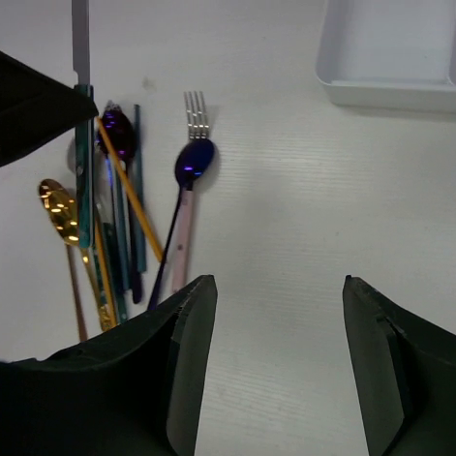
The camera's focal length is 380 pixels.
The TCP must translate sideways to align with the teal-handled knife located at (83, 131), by 5.2 in left.
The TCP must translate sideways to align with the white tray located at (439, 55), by 5.4 in right.
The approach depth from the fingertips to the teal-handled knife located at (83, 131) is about 5.4 in.
